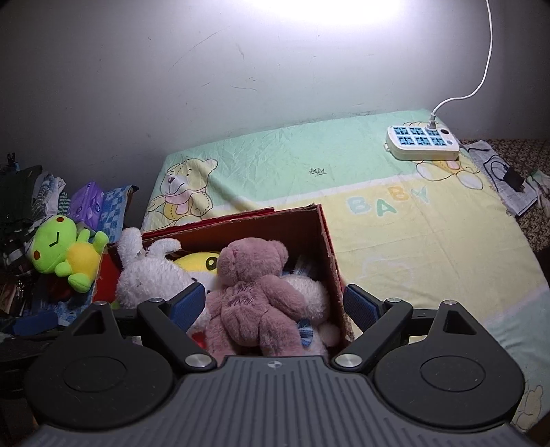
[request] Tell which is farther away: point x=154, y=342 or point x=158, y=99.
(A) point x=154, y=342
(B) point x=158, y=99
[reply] (B)
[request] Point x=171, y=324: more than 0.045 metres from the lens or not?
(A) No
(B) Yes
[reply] (B)
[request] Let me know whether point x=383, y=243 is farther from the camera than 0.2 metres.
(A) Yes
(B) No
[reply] (A)
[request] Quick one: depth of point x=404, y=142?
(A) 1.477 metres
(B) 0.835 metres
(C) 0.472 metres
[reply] (C)
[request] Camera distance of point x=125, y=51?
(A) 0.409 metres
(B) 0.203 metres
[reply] (A)
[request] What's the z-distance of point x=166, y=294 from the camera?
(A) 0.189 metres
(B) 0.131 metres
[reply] (A)
